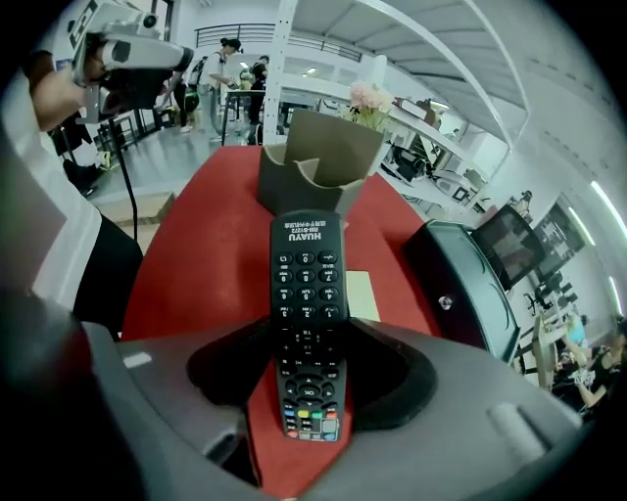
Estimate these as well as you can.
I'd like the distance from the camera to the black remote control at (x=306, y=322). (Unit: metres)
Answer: 0.088 m
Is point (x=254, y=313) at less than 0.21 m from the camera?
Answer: yes
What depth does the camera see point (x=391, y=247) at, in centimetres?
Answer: 26.0 cm
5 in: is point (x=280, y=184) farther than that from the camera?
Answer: yes
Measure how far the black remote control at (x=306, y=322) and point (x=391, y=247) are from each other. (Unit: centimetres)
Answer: 23.6 cm
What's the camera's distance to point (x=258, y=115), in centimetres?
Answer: 263.1 cm
